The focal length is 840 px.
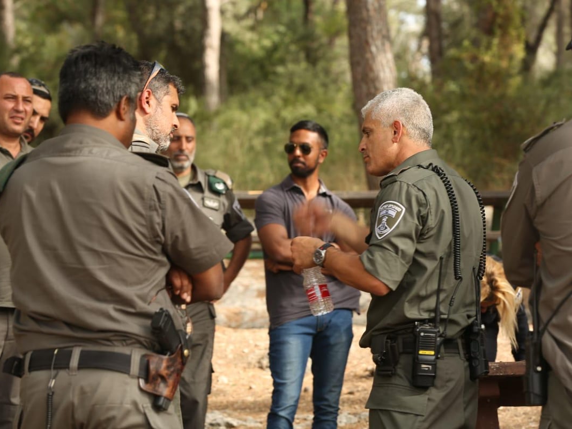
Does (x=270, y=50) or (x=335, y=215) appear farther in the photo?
(x=270, y=50)

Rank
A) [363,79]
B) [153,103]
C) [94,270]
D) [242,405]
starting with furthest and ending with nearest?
[363,79] → [242,405] → [153,103] → [94,270]

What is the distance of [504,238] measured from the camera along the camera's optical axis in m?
3.22

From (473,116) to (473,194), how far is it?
12.2 metres

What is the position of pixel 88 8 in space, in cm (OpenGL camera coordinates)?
(-731, 761, -3112)

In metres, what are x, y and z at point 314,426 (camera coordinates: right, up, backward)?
(0.20, -1.43, -5.71)

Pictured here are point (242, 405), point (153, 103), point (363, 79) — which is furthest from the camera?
point (363, 79)

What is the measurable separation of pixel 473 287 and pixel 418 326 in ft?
1.27

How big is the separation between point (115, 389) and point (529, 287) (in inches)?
63.0

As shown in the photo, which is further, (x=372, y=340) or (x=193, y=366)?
(x=193, y=366)

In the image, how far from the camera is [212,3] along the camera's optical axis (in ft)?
68.9

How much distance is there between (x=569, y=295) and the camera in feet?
9.63

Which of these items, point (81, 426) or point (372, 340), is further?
point (372, 340)

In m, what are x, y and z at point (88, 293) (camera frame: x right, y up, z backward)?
(-0.71, -0.28, -3.03)

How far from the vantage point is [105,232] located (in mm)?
3008

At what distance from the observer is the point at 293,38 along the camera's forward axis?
29.4 m

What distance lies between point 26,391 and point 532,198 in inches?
77.2

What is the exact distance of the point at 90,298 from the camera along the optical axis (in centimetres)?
303

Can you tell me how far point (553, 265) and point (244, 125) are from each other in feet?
57.9

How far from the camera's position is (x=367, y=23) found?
1177cm

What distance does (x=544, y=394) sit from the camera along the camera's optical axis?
10.0 ft

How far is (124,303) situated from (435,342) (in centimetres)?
141

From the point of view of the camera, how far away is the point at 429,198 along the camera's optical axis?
373cm
